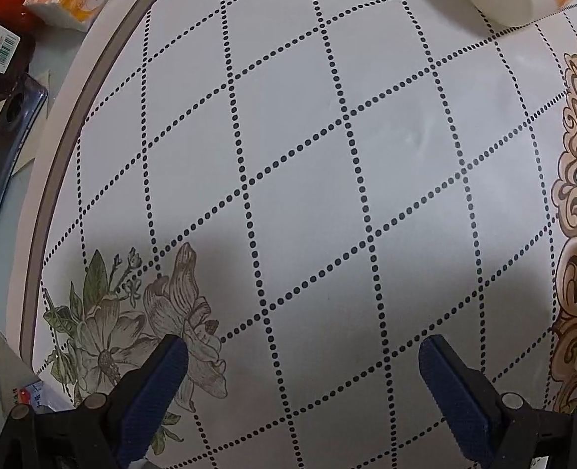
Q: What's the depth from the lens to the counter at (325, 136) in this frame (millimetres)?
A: 185 millimetres
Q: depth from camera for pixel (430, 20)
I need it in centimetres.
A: 17.5 centimetres
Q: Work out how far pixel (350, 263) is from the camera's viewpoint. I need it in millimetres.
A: 183 millimetres
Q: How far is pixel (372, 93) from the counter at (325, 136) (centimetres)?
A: 4.5 centimetres
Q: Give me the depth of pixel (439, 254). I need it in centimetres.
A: 17.6 centimetres
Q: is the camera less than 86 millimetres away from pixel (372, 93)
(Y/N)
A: N
